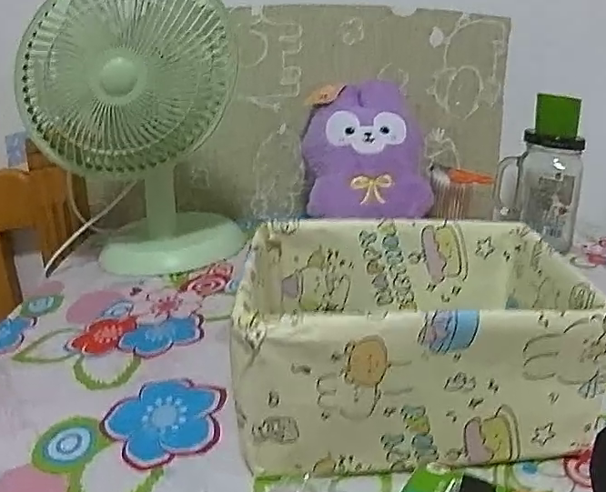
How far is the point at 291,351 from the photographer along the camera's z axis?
0.813ft

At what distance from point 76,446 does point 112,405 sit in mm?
46

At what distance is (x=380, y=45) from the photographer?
67.9cm

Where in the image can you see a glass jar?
(550, 192)

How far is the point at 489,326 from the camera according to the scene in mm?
249

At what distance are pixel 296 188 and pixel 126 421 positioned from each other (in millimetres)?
455

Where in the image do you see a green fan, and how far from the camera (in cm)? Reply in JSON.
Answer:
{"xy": [131, 110], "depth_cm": 48.7}

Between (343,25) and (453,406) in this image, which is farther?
(343,25)

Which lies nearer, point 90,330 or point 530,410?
point 530,410

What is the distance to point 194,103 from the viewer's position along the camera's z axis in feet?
1.666

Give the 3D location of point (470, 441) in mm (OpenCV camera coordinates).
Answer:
(88, 102, 272)

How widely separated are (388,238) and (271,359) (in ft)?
0.552

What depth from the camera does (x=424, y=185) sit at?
625 millimetres

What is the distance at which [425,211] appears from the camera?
0.626 meters

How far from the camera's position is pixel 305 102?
70.3 centimetres

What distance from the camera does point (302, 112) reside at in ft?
2.330

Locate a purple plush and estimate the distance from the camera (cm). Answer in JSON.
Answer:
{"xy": [368, 151], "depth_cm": 61.2}

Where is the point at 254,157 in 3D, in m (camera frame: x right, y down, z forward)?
(-0.065, -0.117, 0.730)

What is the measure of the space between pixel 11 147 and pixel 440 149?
1.947 feet

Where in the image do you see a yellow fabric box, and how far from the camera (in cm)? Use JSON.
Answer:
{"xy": [422, 356], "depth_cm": 25.2}

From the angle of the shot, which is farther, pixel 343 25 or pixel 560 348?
pixel 343 25
